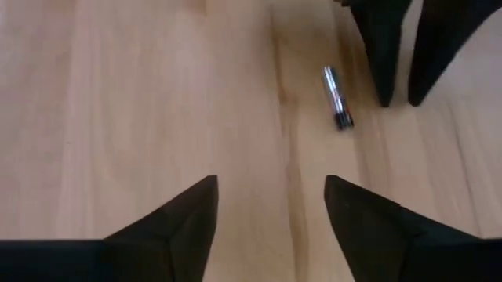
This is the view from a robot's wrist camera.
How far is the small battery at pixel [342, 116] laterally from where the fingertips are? Right 5.2 cm.
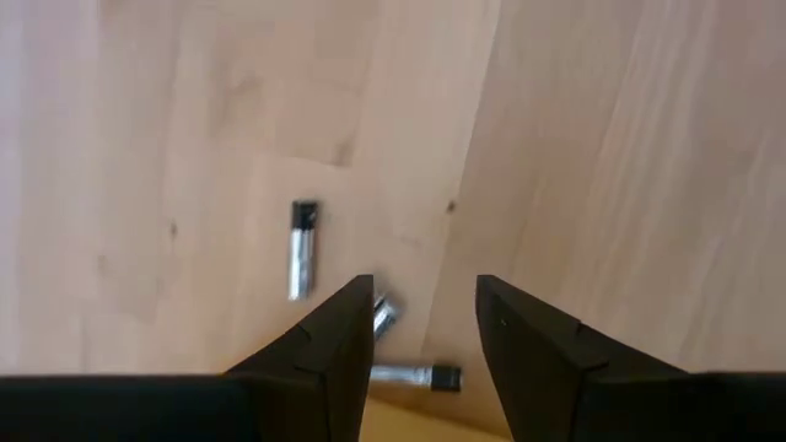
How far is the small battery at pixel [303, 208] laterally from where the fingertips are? Left 5.2 cm.
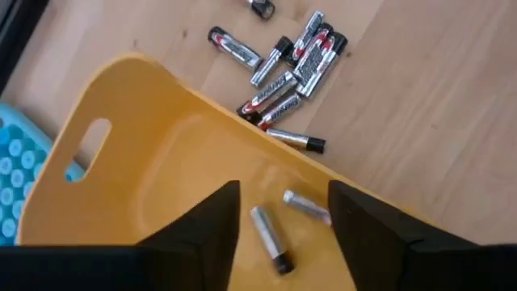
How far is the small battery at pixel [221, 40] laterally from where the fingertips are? Left 4.2 cm.
